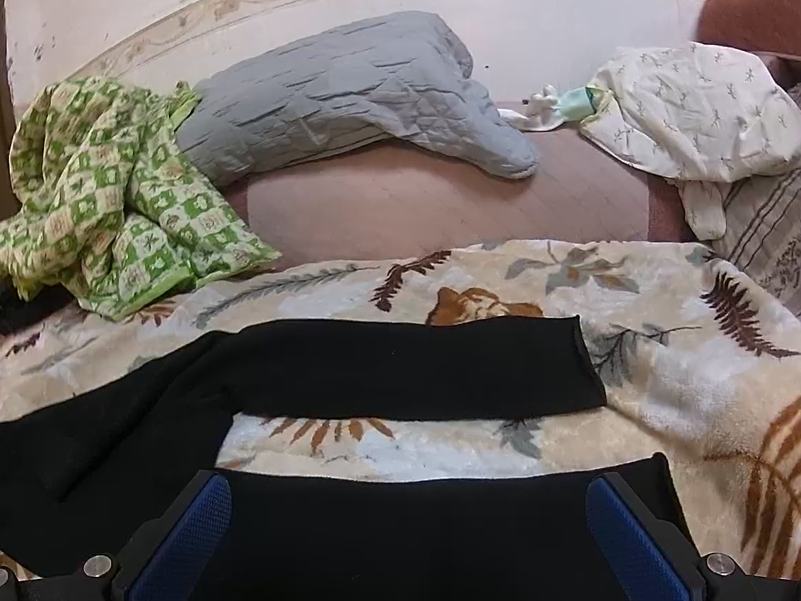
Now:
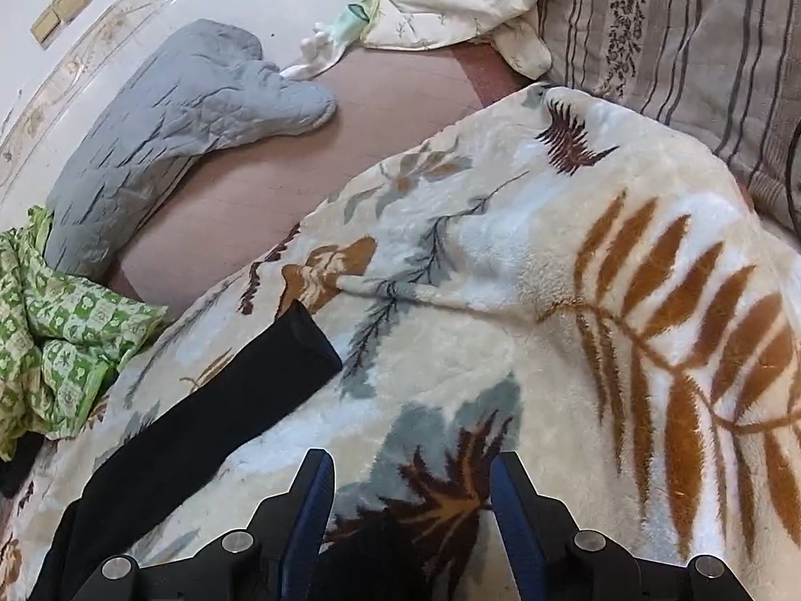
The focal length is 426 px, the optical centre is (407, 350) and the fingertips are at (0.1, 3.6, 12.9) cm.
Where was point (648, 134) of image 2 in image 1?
out of view
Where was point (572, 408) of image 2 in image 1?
[719, 533]
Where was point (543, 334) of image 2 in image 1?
[708, 469]
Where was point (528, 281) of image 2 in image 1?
[722, 426]
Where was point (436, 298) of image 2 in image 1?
[612, 398]
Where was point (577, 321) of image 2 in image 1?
[752, 471]
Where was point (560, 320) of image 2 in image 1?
[737, 465]
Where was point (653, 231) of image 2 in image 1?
out of view
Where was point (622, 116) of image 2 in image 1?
[797, 327]
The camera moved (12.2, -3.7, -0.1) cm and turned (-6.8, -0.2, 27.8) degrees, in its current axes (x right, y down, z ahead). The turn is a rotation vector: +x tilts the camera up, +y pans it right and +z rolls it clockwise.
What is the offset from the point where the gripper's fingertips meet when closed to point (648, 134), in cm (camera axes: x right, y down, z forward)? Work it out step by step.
Same point in image 1: out of view, so can't triangulate
Depth: about 17.8 cm
Right of the camera: about 12.8 cm
Down from the camera: about -11.5 cm
Offset = (right, down, depth) - fingertips = (12.8, -11.5, 17.8) - (0.1, 3.6, 12.9) = (12.7, -15.1, 4.9) cm
Would the fingertips close on that exact spot? no
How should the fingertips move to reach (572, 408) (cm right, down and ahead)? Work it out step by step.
Same point in image 1: (719, 533)
Lens distortion: too large to triangulate
Depth: about 17.9 cm
Right of the camera: about 7.4 cm
Down from the camera: about 2.6 cm
Offset = (right, down, depth) - fingertips = (7.4, 2.6, 17.9) - (0.1, 3.6, 12.9) = (7.3, -1.0, 5.0) cm
Would the fingertips close on that exact spot? no
